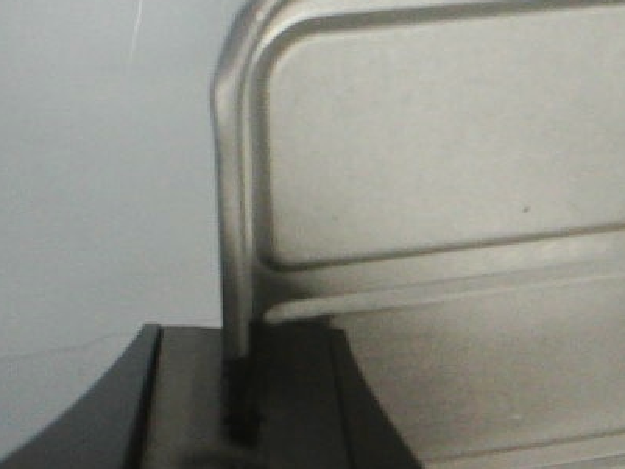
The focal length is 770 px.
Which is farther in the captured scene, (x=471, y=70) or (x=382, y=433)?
(x=471, y=70)

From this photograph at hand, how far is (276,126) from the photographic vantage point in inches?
4.55

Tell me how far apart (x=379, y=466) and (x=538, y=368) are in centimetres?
7.2

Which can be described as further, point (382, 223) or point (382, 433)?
point (382, 223)

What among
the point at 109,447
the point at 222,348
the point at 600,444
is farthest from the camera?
the point at 600,444

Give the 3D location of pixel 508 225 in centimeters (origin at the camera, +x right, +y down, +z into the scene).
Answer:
(3.3, -0.2, 13.6)

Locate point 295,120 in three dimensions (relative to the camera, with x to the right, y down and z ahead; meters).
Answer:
(-0.003, -0.017, 0.116)

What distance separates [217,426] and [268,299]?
1.10 inches

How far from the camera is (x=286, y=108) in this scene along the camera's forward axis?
0.115 metres

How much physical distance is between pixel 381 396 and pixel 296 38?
0.206 ft

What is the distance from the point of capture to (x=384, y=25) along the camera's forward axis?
0.379 feet

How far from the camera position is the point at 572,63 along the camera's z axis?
0.129 metres

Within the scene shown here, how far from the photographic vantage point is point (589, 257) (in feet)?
0.465

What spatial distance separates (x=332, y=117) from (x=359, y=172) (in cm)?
1.0

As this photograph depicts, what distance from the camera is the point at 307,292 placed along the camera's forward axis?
125 mm

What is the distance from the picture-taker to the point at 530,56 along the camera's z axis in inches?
4.97

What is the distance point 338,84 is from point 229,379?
0.152 feet

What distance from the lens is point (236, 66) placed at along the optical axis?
0.357 feet

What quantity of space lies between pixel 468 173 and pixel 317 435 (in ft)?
0.197

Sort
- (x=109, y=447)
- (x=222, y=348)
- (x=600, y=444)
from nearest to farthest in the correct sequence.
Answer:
(x=109, y=447) → (x=222, y=348) → (x=600, y=444)

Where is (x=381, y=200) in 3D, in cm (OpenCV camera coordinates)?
(1.1, -0.6, 12.8)

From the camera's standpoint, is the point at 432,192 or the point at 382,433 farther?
the point at 432,192

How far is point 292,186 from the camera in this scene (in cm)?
11.8
